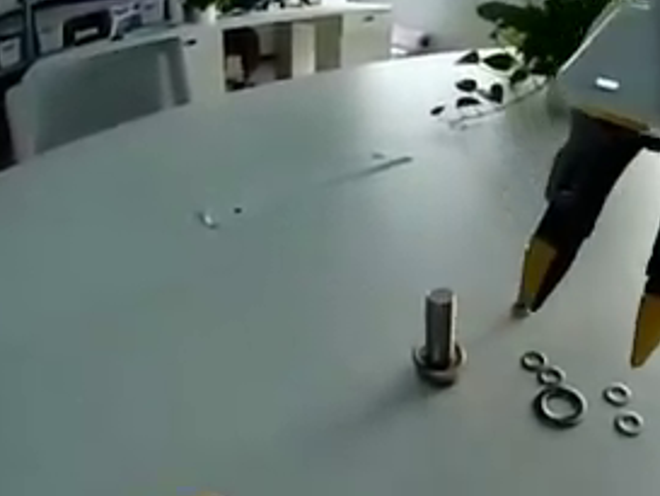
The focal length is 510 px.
Estimate the camera's range to the large steel bolt at (438,337). Use cm. Format: JSON -> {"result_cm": 32.1}
In terms of depth, which comes first from the camera: the spot at pixel (346,318) or the spot at pixel (148,124)? Format: JSON -> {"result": "spot at pixel (346,318)"}
Looking at this photo, what's the depth of the spot at pixel (588,400) (cm)? Format: JSON -> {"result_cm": 30.2}
